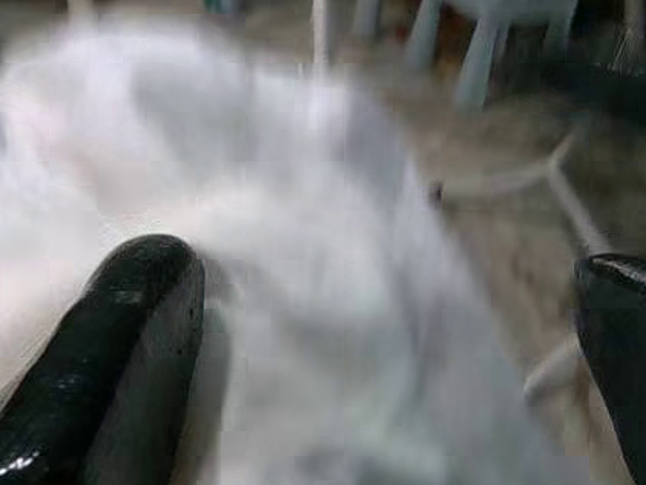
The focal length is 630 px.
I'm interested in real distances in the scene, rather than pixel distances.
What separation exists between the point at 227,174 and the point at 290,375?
0.193 ft

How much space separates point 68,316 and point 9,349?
0.080 ft

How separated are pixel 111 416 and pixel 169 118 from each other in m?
0.096

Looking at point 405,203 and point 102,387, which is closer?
point 102,387

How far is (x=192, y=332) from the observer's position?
3.84 inches

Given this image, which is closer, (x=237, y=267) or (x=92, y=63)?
(x=237, y=267)

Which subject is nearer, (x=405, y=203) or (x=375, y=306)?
(x=375, y=306)

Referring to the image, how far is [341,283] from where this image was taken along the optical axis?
12.0cm

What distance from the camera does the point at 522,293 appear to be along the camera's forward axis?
93.0cm

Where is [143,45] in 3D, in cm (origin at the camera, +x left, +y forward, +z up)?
(4.7, 16.1, 5.1)

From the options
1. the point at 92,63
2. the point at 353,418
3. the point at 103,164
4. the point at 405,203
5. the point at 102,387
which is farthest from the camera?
the point at 405,203

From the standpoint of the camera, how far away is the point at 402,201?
255 mm

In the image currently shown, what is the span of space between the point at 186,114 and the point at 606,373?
0.357 feet

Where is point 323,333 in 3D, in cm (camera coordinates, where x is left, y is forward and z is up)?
(0.0, 11.1, -1.6)

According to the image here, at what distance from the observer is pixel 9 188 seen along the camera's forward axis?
123 mm

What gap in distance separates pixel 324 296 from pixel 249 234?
0.022 metres

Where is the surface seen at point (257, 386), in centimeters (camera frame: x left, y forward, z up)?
(1.0, 9.9, -2.3)

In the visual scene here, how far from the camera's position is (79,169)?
0.129m

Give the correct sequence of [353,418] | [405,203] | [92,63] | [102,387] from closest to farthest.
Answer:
[102,387] < [353,418] < [92,63] < [405,203]

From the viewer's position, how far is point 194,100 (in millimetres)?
156

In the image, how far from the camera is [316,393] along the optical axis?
104 mm

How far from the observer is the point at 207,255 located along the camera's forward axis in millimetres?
117
